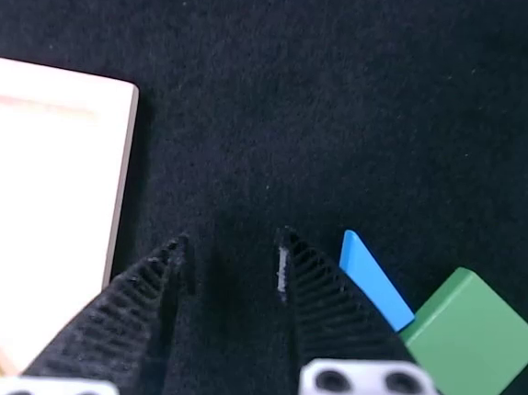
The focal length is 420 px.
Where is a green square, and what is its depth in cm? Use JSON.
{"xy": [459, 335], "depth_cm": 13.4}
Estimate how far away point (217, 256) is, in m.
0.139
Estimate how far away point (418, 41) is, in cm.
13.9
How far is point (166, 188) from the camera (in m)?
0.138
